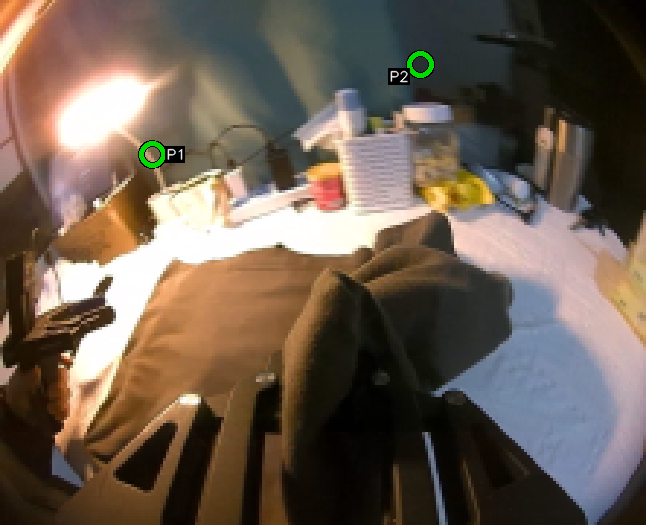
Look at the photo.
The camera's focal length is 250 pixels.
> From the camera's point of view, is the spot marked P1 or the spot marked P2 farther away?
The spot marked P1
